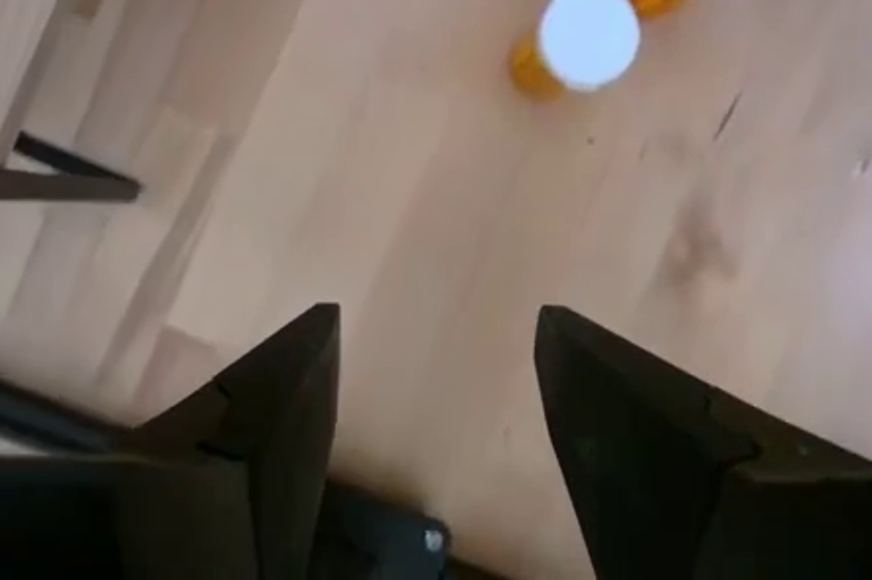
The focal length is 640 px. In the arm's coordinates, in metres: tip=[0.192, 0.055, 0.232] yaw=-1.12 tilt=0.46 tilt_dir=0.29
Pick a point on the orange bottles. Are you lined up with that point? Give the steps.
Orange bottles: pixel (588, 38)
Spot straight below the gripper: (369, 316)
Error right in the picture ≈ 0.090 m
Error up in the picture ≈ 0.119 m
Picture right, in the arm's axes = (cos(yaw), sin(yaw)) = (cos(-1.12), sin(-1.12)) = (0.436, -0.900)
Picture up, in the arm's axes = (-sin(yaw), cos(yaw)) = (0.900, 0.436)
Move = error right × picture right + error up × picture up = 0.090 × (0.436, -0.900) + 0.119 × (0.900, 0.436) = (0.146, -0.029) m
New position = tip + move = (0.192, 0.055) + (0.146, -0.029) = (0.338, 0.026) m
Length of the move = √(0.146² + (-0.029)²) = 0.149 m
Lined up (within 0.02 m)? 0.149 ≥ 0.02, so no
